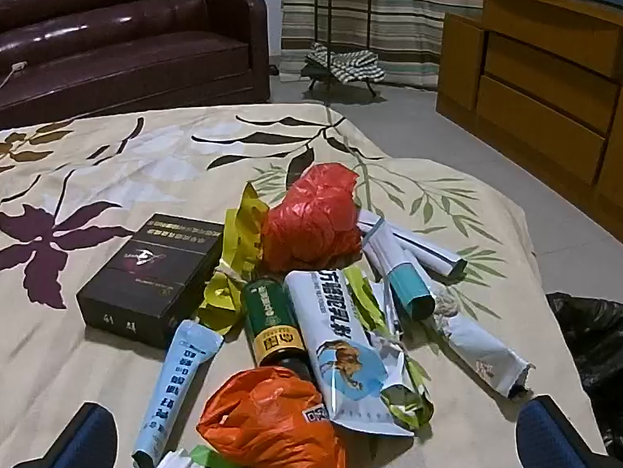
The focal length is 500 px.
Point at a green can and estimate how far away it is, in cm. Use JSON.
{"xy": [272, 326], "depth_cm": 23.0}
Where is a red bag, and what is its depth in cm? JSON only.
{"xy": [313, 216], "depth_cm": 28.1}
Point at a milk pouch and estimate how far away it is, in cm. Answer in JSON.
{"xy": [345, 354], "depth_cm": 20.8}
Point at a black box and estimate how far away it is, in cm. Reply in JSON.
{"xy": [151, 281], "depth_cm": 25.4}
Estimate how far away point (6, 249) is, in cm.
31.1
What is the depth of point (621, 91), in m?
1.22
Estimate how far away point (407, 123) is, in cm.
212.0
